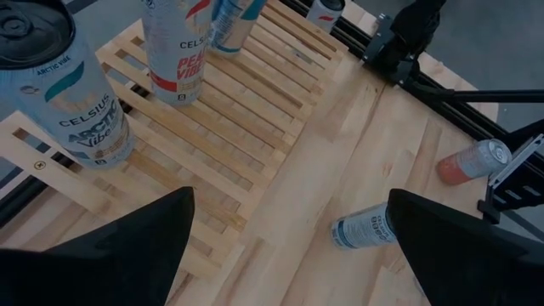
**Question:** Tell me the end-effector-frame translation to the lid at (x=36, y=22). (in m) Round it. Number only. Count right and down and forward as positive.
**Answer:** [-0.14, -0.07, 0.06]

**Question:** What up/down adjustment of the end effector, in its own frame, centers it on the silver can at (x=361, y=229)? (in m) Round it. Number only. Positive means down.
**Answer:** 0.19

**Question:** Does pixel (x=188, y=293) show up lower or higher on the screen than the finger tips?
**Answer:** Lower

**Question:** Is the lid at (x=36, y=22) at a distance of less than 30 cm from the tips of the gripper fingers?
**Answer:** Yes

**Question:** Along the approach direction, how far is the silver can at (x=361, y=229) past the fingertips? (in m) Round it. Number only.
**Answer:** 0.25

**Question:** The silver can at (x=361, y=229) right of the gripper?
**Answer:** Yes

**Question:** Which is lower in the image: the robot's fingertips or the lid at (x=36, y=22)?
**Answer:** The robot's fingertips

